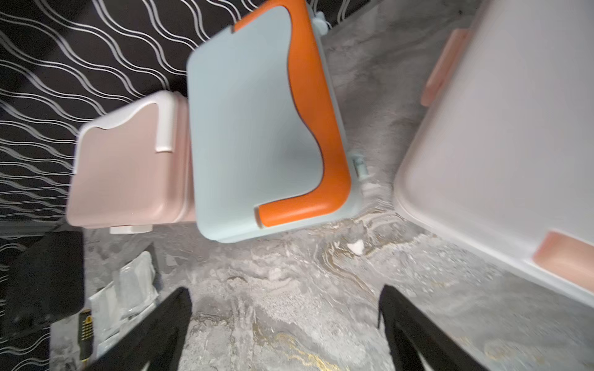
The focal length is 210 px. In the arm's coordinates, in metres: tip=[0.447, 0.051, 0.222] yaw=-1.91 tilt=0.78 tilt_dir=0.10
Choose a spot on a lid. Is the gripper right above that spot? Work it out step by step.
Lid: pixel (128, 188)
Going straight down, the gripper lands at: (348, 256)
Gap right in the image ≈ -0.230 m
Gap up in the image ≈ 0.074 m
Image right, in the arm's axes = (cos(yaw), sin(yaw)) = (cos(-1.91), sin(-1.91)) = (-0.333, -0.943)
Image up, in the arm's axes = (-sin(yaw), cos(yaw)) = (0.943, -0.333)
Move = gap right · image right + gap up · image up = -0.230 · (-0.333, -0.943) + 0.074 · (0.943, -0.333) = (0.146, 0.192) m
Target = tip + move = (0.447, 0.051) + (0.146, 0.192) = (0.593, 0.243) m
Length of the move = √(0.146² + 0.192²) = 0.241 m
Lined up (within 0.02 m)? 0.241 ≥ 0.02, so no
